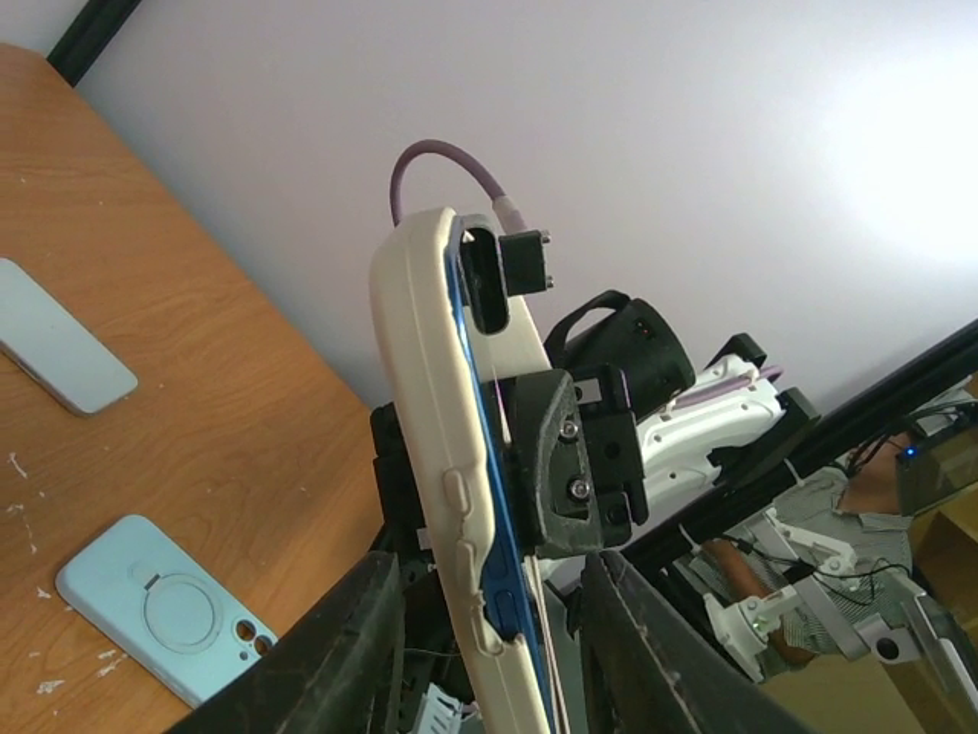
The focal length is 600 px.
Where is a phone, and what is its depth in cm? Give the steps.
Position in the image: (133, 581)
Endpoints: (127, 652), (201, 569)
Span in the image = sqrt((201 - 127)**2 + (652 - 569)**2) = 111 px
True span ~ 7.2 cm
Depth = focal length * true span / span in the image = 600 * 7.2 / 111 = 38.9 cm
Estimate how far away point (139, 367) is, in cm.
53.0
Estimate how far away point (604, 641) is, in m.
0.078
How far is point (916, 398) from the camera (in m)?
0.714
